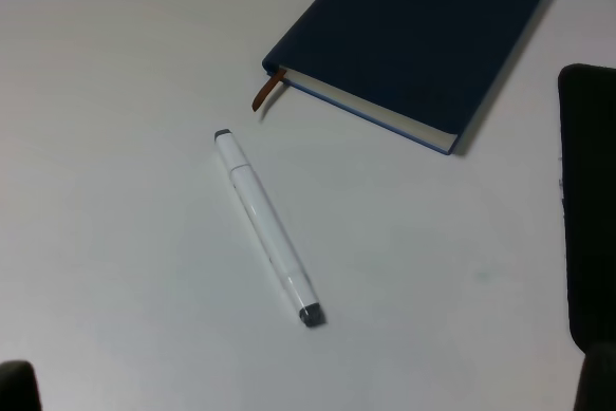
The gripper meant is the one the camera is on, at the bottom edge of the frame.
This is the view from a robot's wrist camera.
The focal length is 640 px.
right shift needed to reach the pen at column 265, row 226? No
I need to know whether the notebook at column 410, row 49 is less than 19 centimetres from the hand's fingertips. No
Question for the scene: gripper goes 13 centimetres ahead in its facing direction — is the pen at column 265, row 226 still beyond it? Yes
